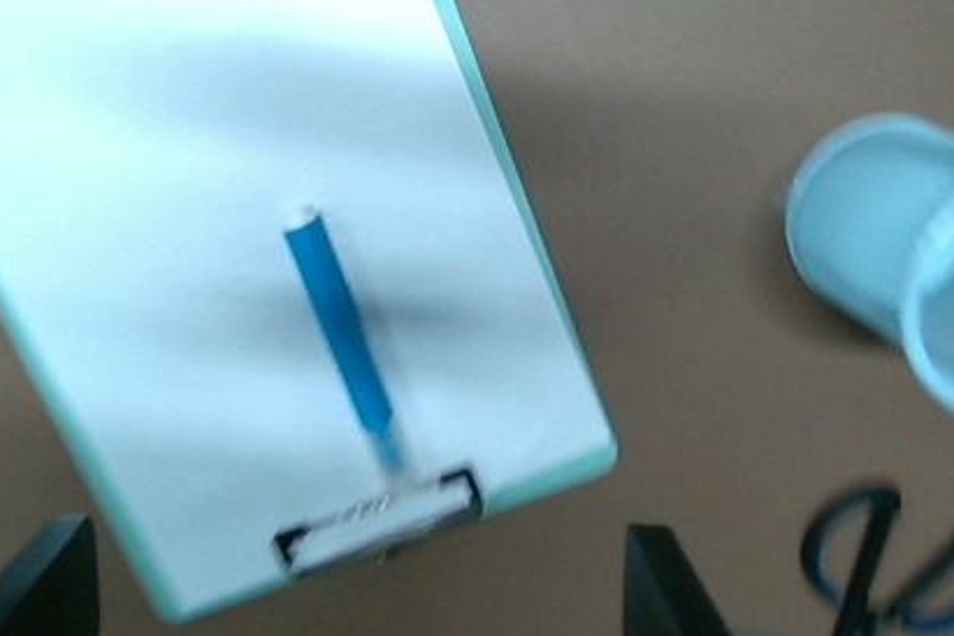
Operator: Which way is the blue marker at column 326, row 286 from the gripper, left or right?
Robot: left
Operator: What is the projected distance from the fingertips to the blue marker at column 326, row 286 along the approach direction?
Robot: approx. 20.4 cm
